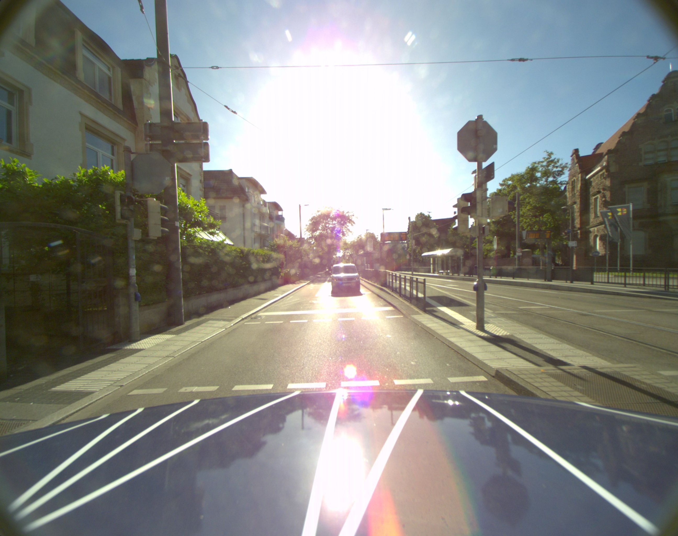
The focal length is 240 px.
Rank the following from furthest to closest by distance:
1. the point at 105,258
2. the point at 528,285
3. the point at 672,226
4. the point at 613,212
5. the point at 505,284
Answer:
the point at 672,226 > the point at 613,212 > the point at 505,284 > the point at 528,285 > the point at 105,258

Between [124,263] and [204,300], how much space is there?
351 cm

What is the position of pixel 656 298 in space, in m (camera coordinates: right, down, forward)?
(12.00, 1.04, 9.03)

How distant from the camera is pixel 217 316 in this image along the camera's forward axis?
26.8 feet

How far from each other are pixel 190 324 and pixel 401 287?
7725 millimetres

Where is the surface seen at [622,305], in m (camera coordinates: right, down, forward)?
(9.90, 1.20, 8.35)

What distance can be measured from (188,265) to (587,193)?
45944mm

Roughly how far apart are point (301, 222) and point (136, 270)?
26.6 metres

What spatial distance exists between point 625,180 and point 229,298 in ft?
133

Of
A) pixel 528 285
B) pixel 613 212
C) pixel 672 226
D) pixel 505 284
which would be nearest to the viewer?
pixel 528 285

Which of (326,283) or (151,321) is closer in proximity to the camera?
(151,321)

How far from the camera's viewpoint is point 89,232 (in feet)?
18.0

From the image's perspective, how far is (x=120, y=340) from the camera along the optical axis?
16.3 feet

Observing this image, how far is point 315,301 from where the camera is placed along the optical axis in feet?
39.3

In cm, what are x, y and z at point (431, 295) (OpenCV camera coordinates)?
(395, 108, 1030)

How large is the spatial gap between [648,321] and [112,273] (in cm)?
1263

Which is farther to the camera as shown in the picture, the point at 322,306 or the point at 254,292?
the point at 254,292

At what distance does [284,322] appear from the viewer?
7516mm

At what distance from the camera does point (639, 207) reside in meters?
25.5

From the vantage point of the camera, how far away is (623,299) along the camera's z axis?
932 cm

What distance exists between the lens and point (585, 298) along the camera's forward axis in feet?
32.4

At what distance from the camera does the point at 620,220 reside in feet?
66.6

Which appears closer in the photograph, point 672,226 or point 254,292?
point 254,292
